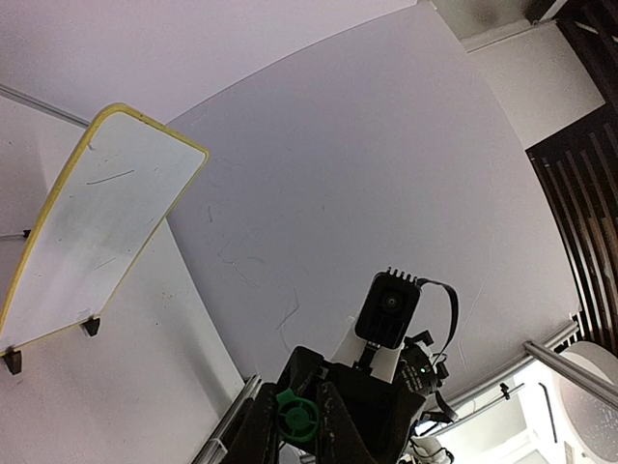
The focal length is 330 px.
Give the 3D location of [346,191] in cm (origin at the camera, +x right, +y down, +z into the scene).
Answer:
(11.4, -8.6, 81.8)

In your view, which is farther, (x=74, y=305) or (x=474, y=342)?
(x=474, y=342)

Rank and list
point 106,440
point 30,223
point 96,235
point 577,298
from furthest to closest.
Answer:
1. point 577,298
2. point 30,223
3. point 106,440
4. point 96,235

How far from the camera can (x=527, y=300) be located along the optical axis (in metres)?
0.731

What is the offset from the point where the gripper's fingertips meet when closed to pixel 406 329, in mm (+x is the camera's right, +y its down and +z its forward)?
(73, 20, 120)

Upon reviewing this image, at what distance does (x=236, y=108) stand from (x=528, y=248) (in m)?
0.891

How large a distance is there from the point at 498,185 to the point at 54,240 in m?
0.913

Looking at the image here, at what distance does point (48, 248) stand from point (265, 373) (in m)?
0.708

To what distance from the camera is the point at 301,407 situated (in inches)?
2.96

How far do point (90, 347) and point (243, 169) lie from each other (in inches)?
23.09

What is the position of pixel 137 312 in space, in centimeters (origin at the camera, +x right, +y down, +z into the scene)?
(-30.2, 16.0, 54.4)

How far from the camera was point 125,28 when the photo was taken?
0.478 meters

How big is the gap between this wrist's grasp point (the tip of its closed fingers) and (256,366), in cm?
80.4

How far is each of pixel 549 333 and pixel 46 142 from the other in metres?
1.283

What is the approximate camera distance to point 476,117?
0.772 m

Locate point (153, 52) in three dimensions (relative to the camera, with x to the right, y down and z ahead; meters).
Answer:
(-0.314, -0.368, 0.585)

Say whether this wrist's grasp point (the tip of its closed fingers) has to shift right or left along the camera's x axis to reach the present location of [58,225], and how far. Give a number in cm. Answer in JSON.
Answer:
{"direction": "left", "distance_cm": 20.5}

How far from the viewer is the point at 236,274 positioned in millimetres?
833

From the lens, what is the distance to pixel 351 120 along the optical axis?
0.823 m

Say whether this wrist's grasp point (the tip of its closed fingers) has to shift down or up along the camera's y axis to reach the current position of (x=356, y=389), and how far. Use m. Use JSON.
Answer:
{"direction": "down", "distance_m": 0.057}

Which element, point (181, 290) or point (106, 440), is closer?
point (106, 440)

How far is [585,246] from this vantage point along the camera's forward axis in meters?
1.506

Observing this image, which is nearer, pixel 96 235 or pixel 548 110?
pixel 96 235

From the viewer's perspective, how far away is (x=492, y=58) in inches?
48.75

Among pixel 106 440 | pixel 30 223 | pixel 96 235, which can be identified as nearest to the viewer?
pixel 96 235

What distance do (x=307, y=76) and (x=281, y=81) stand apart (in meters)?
0.074

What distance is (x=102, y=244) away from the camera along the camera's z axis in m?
0.314
